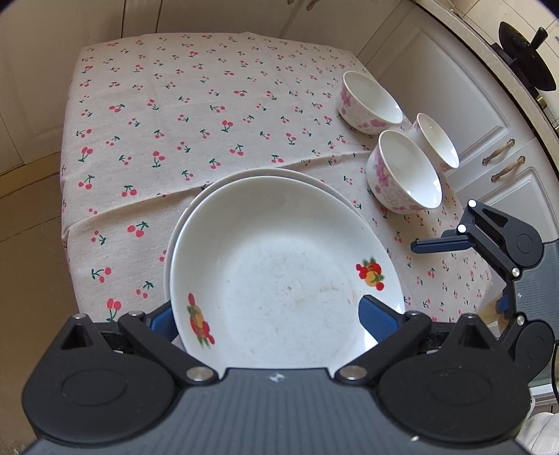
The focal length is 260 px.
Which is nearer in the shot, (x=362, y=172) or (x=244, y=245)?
(x=244, y=245)

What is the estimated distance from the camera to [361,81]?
1.130 ft

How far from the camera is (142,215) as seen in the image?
0.19 m

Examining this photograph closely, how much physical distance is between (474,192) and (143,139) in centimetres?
89.6

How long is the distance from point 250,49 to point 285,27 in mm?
418

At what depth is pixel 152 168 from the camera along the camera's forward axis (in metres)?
0.21

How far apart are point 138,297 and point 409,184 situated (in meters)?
0.34

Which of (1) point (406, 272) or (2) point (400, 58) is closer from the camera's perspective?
(1) point (406, 272)

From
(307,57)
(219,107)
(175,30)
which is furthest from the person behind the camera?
(175,30)

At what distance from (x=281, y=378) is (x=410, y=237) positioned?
308 mm

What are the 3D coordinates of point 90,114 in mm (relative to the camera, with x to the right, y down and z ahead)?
(-199, -129, 202)

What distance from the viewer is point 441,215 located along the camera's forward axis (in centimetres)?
36.4

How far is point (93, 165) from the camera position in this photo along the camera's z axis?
190 mm

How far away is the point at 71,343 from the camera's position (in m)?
0.07

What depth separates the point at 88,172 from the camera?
18.5 cm

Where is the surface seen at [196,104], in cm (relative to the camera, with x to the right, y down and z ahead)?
(-9.1, -14.9, 25.8)

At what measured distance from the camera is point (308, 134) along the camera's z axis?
308mm

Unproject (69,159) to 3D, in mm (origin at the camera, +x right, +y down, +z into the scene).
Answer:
(-198, -73, 181)

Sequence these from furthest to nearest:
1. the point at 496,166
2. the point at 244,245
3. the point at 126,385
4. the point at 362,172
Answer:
the point at 496,166, the point at 362,172, the point at 244,245, the point at 126,385

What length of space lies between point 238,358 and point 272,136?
234 millimetres

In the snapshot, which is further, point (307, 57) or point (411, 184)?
point (307, 57)

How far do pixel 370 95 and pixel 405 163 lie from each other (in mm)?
136

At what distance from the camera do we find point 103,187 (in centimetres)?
18.8
